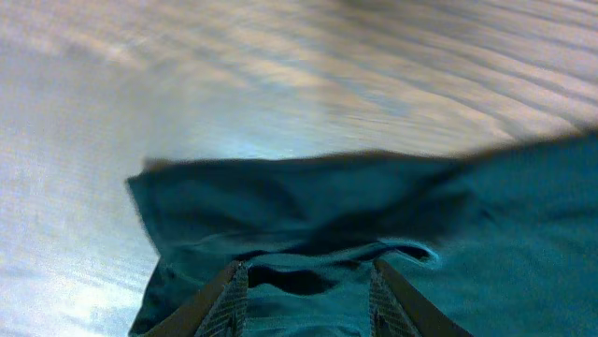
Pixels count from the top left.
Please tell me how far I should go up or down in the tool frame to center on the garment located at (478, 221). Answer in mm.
55 millimeters down
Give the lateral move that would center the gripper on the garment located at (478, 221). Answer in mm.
126 millimeters right
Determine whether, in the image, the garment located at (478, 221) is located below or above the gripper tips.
Above
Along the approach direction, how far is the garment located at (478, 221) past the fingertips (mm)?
Approximately 105 millimeters
